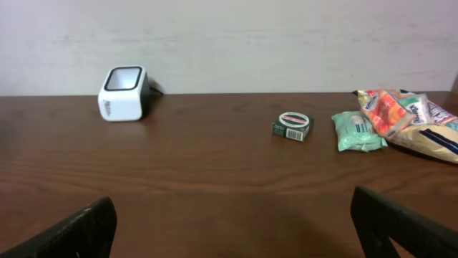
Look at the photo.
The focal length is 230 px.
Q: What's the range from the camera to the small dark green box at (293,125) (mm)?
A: 428 mm
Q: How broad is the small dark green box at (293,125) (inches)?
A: 2.5 in
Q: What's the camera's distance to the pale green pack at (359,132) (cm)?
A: 38.7 cm
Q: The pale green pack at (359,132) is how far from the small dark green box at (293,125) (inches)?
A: 4.3 in
